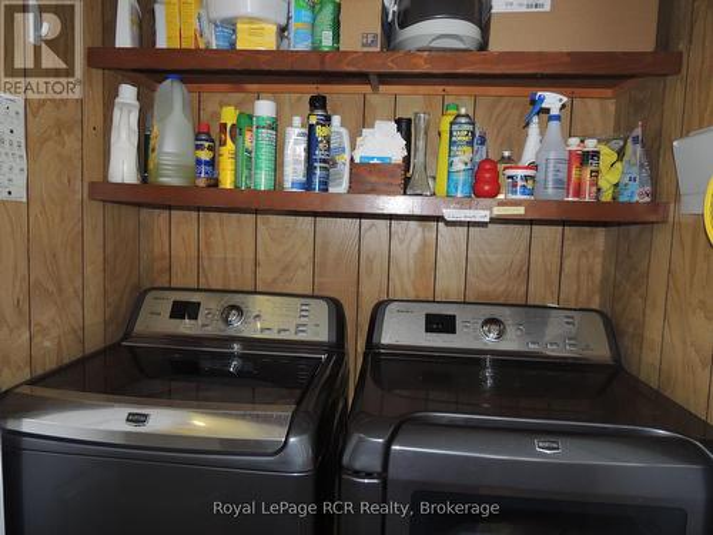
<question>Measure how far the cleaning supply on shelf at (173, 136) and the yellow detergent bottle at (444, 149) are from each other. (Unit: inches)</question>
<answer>31.6 inches.</answer>
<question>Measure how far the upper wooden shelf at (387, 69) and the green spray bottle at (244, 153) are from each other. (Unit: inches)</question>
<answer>19.2 inches.</answer>
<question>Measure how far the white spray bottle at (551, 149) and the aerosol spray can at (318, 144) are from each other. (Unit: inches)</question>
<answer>26.1 inches.</answer>
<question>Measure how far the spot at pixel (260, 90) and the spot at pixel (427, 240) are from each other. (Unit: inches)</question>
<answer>28.7 inches.</answer>
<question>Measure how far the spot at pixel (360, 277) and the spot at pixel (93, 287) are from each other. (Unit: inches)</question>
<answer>32.3 inches.</answer>
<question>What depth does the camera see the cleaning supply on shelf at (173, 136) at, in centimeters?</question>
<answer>185.1 centimeters.</answer>
